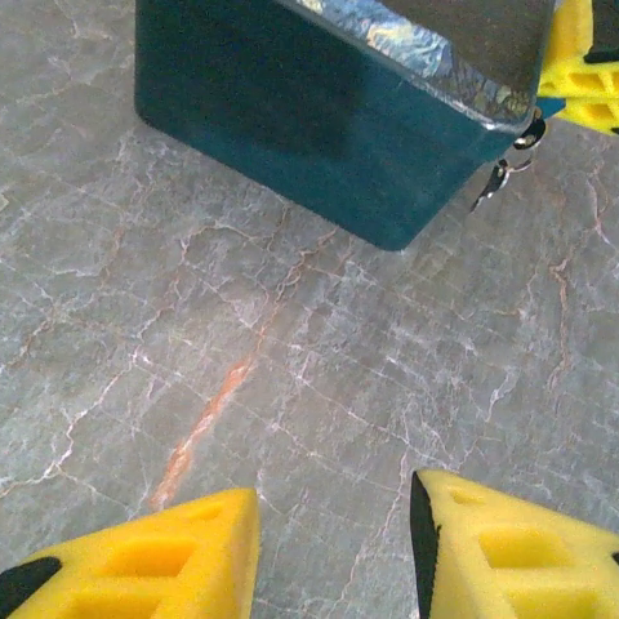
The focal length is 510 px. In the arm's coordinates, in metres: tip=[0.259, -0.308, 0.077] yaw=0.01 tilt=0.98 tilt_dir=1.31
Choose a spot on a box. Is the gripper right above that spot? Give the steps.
Box: at (310, 116)
Going straight down, the gripper lands at: (255, 525)
Gap right in the picture ~ 0.000 m
Gap up in the picture ~ 0.117 m
Picture right, in the arm's axes = (cos(yaw), sin(yaw)) = (cos(0.01), sin(0.01)) = (1.000, 0.010)
Picture up, in the arm's axes = (-sin(yaw), cos(yaw)) = (-0.010, 1.000)
Move = gap right * picture right + gap up * picture up = 0.000 * (1.000, 0.010) + 0.117 * (-0.010, 1.000) = (-0.001, 0.117) m
Goal = tip + move = (0.259, -0.308) + (-0.001, 0.117) = (0.258, -0.191) m
Length of the move = sqrt((-0.001)**2 + 0.117**2) = 0.117 m
Lined up (within 0.02 m)? 0.117 >= 0.02, so no
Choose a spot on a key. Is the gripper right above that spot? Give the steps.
Key: at (491, 185)
Going straight down, the gripper lands at: (255, 525)
Gap right in the picture ~ 0.097 m
Gap up in the picture ~ 0.144 m
Picture right, in the arm's axes = (cos(yaw), sin(yaw)) = (cos(0.01), sin(0.01)) = (1.000, 0.010)
Picture up, in the arm's axes = (-sin(yaw), cos(yaw)) = (-0.010, 1.000)
Move = gap right * picture right + gap up * picture up = 0.097 * (1.000, 0.010) + 0.144 * (-0.010, 1.000) = (0.096, 0.145) m
Goal = tip + move = (0.259, -0.308) + (0.096, 0.145) = (0.355, -0.163) m
Length of the move = sqrt(0.096**2 + 0.145**2) = 0.174 m
Lined up (within 0.02 m)? 0.174 >= 0.02, so no
